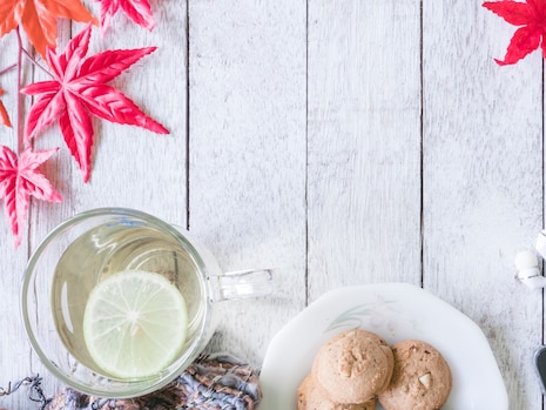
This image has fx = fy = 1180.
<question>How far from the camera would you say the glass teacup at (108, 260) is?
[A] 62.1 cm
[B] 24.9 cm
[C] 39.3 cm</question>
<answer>[A] 62.1 cm</answer>
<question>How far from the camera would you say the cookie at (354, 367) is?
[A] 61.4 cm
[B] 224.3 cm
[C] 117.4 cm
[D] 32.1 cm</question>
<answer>[A] 61.4 cm</answer>
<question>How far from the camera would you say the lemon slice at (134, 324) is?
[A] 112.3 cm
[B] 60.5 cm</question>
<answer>[B] 60.5 cm</answer>
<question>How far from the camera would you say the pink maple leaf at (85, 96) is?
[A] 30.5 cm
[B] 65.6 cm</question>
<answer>[B] 65.6 cm</answer>
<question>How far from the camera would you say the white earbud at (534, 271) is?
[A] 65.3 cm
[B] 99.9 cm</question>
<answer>[A] 65.3 cm</answer>
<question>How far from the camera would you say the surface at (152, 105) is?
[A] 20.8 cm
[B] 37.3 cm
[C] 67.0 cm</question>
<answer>[C] 67.0 cm</answer>
